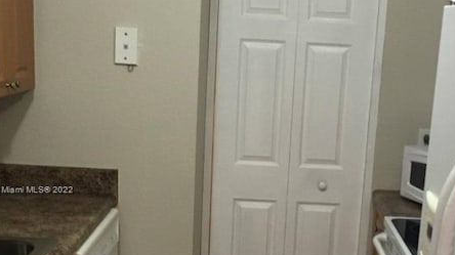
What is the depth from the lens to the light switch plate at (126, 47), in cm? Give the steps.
Opposite edges: (126, 27), (126, 66)
Real size across the view ≈ 16.0 cm
Size in the image = 66 − 27 = 39 px
Focal length ≈ 700 px
Depth = focal length × real size ÷ size in the image = 700 × 16.0 ÷ 39 = 287.2 cm
